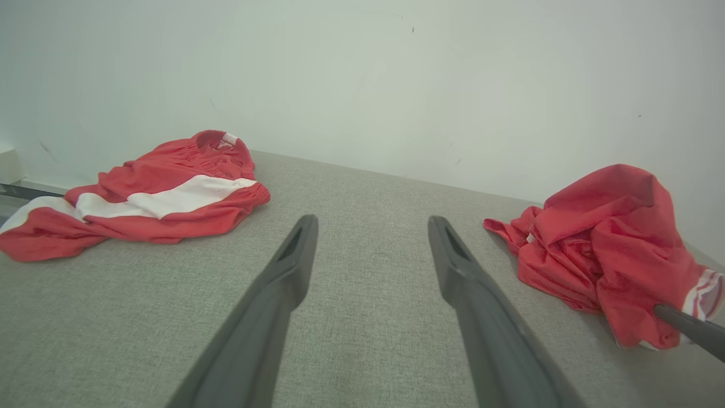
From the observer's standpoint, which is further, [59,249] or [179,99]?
[179,99]

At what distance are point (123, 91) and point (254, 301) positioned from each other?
0.815 m

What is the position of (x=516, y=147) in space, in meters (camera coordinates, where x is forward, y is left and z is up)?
(0.654, -0.367, 0.167)

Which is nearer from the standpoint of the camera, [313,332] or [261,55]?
[313,332]

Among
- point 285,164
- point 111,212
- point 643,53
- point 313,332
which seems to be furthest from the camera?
point 643,53

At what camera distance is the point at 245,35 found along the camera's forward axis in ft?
1.814

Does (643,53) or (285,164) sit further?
(643,53)

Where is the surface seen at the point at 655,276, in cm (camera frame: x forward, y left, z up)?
(22.8, -25.5, -5.2)

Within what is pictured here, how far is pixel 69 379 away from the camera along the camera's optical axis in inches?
6.30

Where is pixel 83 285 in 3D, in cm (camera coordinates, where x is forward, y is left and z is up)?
(20.8, 22.4, -5.5)

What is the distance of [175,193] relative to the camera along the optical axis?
11.22 inches

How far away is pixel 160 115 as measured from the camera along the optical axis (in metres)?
0.635

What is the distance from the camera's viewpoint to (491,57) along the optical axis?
561 millimetres

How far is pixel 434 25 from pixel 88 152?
898 millimetres

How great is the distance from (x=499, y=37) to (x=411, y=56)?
0.179 meters

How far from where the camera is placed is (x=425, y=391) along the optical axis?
7.54 inches

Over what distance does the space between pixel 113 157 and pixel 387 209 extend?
2.522ft

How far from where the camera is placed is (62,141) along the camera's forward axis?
67.0 centimetres

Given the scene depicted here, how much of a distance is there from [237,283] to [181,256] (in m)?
0.062

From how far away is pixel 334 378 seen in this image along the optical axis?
18.8cm

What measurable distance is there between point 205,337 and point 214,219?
12.0 cm

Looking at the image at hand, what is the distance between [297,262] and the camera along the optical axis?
8.5 centimetres

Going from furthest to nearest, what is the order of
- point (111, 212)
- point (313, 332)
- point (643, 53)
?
point (643, 53) → point (111, 212) → point (313, 332)
